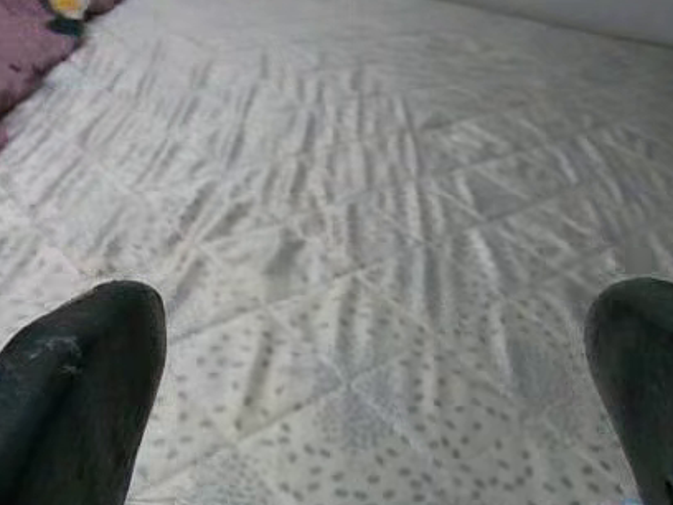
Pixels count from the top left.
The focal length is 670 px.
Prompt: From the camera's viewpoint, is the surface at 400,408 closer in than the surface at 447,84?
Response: yep

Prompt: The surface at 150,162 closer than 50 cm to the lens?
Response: nope

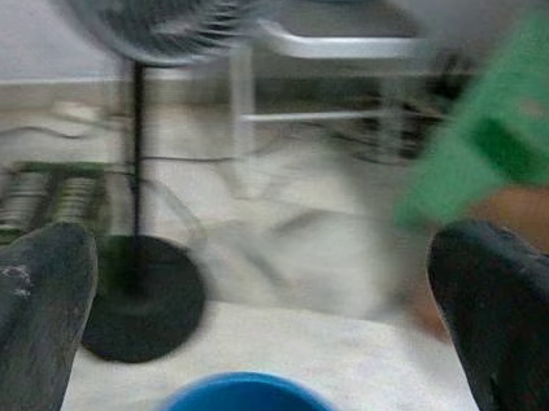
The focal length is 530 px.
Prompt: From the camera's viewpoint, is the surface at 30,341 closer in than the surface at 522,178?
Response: yep

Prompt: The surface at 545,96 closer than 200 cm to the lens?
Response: yep

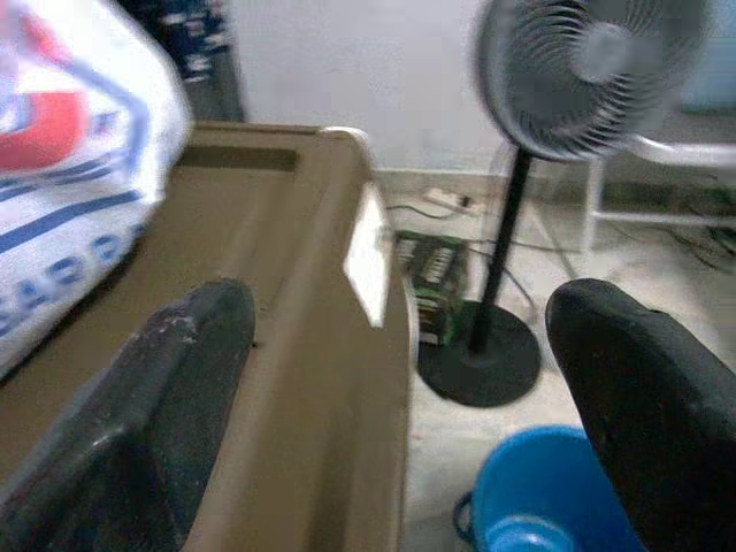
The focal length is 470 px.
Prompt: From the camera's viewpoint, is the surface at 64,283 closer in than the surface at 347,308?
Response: yep

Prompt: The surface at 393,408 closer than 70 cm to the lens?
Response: yep

